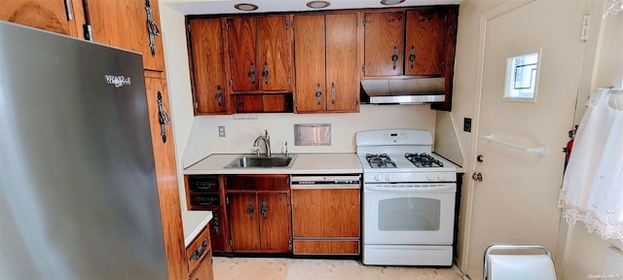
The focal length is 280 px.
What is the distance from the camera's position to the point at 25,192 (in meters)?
0.50

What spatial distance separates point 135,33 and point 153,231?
65 cm

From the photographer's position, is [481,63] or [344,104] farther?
[344,104]

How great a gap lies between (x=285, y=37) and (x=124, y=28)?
1837 mm

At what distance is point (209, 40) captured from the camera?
2.61 m

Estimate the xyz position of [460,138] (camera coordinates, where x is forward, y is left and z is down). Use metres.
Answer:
(2.41, -1.27, -0.01)

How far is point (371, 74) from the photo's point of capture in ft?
8.52

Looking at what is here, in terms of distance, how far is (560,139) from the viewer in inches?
54.6

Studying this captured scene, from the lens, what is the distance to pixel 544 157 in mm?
1482

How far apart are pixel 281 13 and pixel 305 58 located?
0.45m

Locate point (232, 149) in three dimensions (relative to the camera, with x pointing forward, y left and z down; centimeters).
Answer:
(309, 87, 10)

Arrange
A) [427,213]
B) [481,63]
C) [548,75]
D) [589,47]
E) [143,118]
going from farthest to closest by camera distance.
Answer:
1. [427,213]
2. [481,63]
3. [548,75]
4. [589,47]
5. [143,118]

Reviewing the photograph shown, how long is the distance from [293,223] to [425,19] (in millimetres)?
2160

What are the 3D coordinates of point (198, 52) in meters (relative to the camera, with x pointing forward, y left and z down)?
(2.64, 1.06, -0.82)

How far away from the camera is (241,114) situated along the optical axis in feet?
9.82

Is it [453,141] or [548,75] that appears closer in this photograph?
[548,75]

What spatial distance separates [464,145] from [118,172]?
240cm

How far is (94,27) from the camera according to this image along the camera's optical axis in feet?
2.53

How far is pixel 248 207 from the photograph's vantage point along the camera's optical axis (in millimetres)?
2594

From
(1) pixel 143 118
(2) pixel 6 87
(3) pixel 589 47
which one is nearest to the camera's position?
(2) pixel 6 87

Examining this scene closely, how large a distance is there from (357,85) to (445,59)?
2.61 ft

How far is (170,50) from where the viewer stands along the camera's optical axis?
2.36 m

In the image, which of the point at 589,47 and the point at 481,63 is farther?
the point at 481,63
